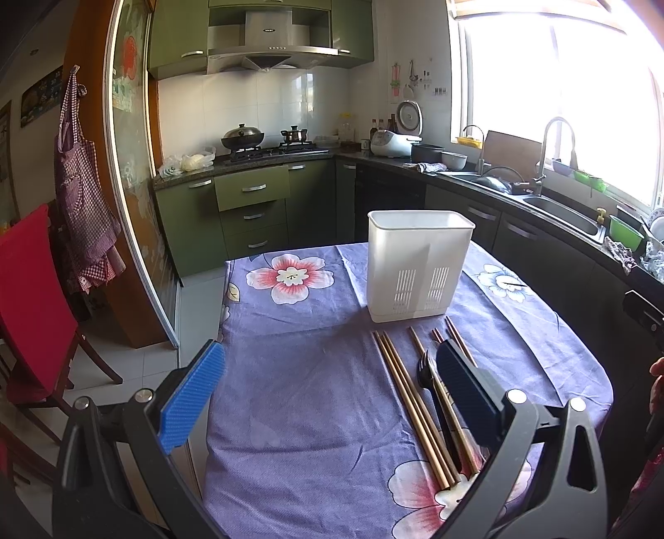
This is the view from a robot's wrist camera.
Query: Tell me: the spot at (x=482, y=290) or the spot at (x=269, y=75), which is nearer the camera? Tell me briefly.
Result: The spot at (x=482, y=290) is closer.
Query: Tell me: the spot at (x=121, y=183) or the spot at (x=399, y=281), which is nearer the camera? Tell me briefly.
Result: The spot at (x=399, y=281) is closer.
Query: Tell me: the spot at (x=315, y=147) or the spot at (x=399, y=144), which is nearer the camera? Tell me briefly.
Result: The spot at (x=399, y=144) is closer.
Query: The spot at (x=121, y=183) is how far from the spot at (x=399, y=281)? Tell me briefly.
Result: approx 44.4 inches
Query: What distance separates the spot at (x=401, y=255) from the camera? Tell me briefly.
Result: I'd say 12.5 inches.
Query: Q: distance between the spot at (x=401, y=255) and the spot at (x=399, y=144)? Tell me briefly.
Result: About 54.5 inches apart.
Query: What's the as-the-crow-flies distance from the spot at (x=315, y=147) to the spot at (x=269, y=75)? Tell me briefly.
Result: They're about 32.6 inches apart.
